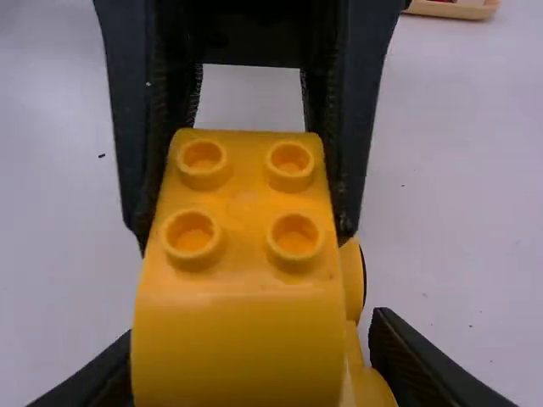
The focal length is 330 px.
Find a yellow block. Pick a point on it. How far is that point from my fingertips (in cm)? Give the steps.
Where the fingertips would meet: pixel (274, 329), depth ≈ 9.5 cm
Yellow block: pixel (240, 315), depth ≈ 4.8 cm
Ahead = object depth - fingertip depth = 4.8 - 9.5 = -4.7 cm
Right of the fingertips ≈ -0.5 cm
Down from the fingertips ≈ -1.9 cm
Straight-line distance = √(ahead² + right² + down²) = √((-4.7)² + (-0.5)² + (-1.9)²) = 5.1 cm
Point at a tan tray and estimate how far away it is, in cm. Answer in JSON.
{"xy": [479, 14], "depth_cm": 34.1}
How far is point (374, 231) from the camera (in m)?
0.14
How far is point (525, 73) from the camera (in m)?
0.27
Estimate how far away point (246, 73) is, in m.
0.23
